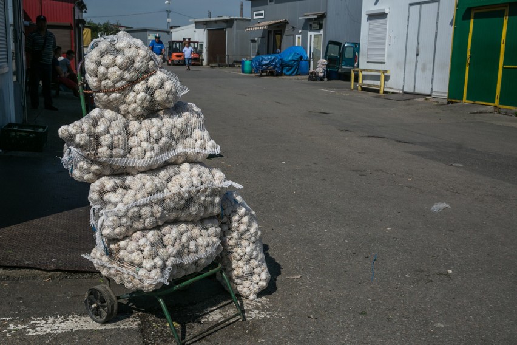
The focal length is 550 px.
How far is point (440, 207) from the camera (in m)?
6.609
